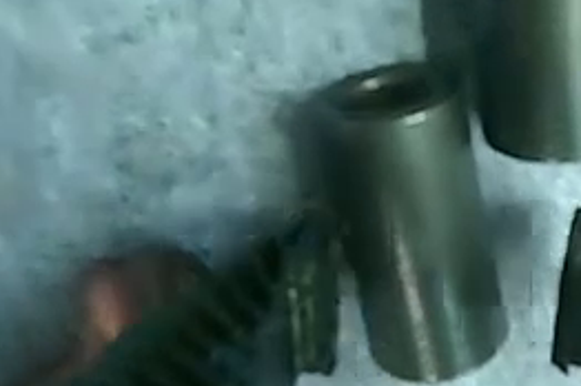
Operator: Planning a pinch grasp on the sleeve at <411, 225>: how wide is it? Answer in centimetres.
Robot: about 1.7 cm
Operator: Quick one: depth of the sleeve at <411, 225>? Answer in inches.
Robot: about 4.4 in
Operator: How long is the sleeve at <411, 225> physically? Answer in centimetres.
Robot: about 3.8 cm
